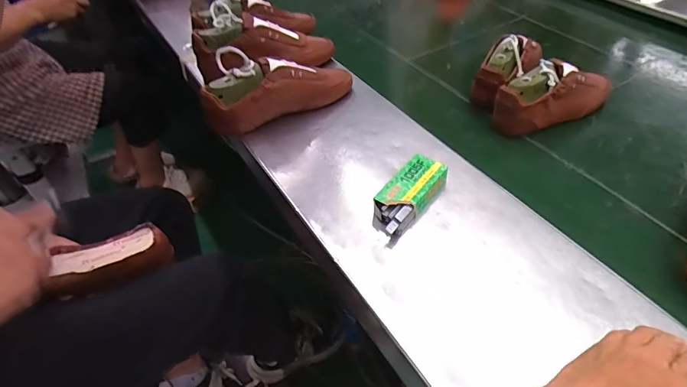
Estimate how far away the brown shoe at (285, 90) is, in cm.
68.4
